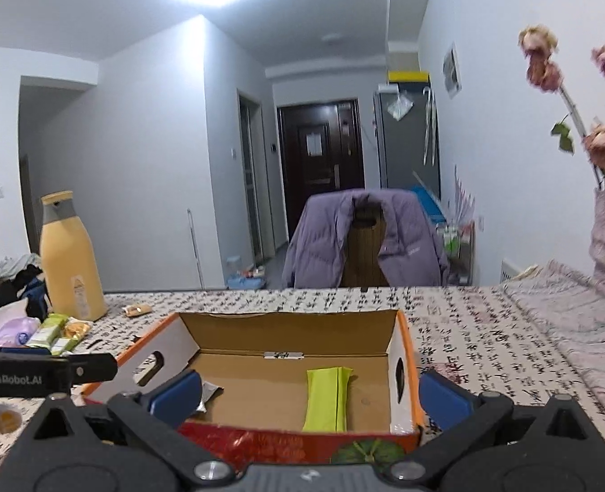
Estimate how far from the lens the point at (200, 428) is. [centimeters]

23.0

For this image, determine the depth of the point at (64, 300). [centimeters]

60.6

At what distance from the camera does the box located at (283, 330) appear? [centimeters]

44.9

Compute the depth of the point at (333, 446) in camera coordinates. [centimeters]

21.1

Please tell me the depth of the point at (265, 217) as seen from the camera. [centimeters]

421.6

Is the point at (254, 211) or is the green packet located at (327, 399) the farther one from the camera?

point at (254, 211)

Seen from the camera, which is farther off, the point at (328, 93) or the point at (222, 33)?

point at (328, 93)

